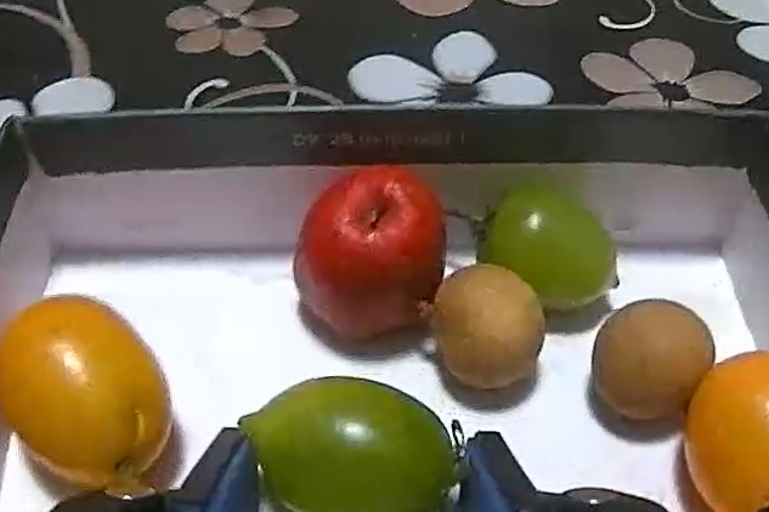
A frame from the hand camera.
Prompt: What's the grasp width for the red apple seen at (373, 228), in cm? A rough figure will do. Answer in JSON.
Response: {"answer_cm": 3}

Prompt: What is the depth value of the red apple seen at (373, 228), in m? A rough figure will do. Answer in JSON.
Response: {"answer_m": 0.18}

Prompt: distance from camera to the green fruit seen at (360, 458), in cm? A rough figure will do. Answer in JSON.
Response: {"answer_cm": 14}

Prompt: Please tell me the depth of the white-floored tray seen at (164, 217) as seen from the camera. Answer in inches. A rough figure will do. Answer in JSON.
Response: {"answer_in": 8}

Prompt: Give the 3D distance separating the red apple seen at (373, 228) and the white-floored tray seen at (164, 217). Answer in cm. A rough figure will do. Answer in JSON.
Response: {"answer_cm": 5}

